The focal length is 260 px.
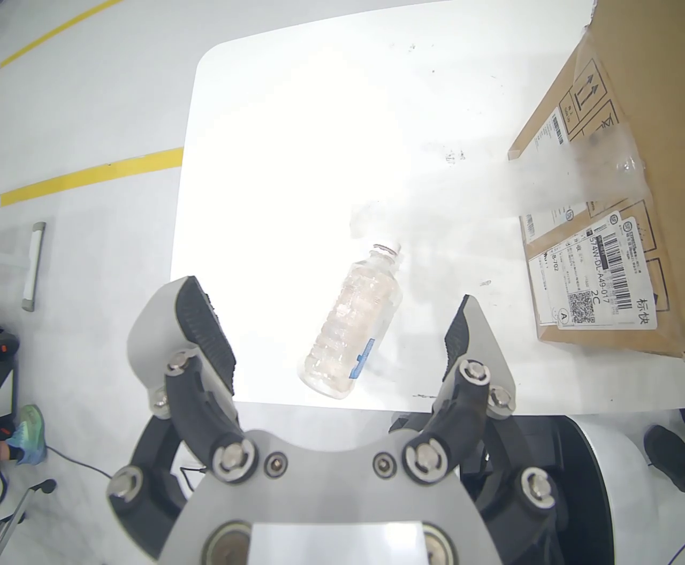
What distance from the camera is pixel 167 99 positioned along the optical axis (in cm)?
124.4

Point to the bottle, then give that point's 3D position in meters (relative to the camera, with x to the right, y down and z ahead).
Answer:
[356, 326], at (0.025, 0.043, 0.270)

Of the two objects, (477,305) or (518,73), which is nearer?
(477,305)

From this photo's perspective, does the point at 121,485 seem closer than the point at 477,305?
Yes

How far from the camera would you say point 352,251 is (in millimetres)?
332

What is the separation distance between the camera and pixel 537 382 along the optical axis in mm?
275

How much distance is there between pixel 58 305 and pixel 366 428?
157.2 cm

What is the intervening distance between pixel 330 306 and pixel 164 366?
0.808 ft

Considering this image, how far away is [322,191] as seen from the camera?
0.350 meters

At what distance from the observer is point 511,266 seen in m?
0.296

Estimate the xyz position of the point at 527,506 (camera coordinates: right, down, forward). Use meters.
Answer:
(0.048, 0.054, 0.057)

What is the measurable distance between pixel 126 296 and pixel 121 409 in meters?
0.495

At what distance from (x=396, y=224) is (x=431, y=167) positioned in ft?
0.294

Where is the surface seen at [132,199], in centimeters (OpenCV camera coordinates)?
(-96.9, -41.4, 119.7)

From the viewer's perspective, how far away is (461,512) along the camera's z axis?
5.0cm

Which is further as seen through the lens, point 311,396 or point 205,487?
point 311,396

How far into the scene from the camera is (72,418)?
1.093 metres

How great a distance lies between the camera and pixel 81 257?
3.951 feet
